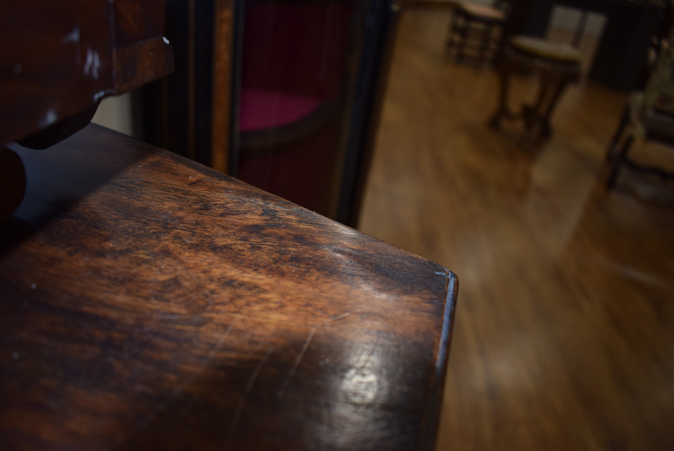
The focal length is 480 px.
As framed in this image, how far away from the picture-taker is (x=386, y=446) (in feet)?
0.81

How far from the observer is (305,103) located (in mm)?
1488

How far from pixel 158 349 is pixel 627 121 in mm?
3643

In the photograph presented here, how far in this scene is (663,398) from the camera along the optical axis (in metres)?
1.60

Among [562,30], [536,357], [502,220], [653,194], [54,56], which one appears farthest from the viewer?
[562,30]

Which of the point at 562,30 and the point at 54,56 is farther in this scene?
the point at 562,30

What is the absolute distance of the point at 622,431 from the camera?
146 centimetres

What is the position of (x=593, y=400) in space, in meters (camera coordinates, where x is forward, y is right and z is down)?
(1.55, 0.83, 0.56)

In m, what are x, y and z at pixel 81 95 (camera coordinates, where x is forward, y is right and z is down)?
(0.31, -0.17, -0.08)

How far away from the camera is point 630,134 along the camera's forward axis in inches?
115

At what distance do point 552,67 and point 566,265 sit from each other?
1.62 meters

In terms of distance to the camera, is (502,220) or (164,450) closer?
(164,450)

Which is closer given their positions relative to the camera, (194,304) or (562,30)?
(194,304)

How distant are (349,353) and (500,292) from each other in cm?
181

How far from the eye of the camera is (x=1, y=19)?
25cm

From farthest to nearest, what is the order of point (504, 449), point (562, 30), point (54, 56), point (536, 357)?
point (562, 30)
point (536, 357)
point (504, 449)
point (54, 56)

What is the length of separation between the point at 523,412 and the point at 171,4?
1.44 meters

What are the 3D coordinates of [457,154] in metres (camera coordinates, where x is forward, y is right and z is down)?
(3.24, 0.82, -0.48)

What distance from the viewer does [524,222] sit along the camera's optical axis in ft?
8.32

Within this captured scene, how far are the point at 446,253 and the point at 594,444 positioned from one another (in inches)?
36.6

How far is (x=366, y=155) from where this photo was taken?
1471mm

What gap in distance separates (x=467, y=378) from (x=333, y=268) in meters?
1.35

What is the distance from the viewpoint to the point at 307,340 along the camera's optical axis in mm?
298
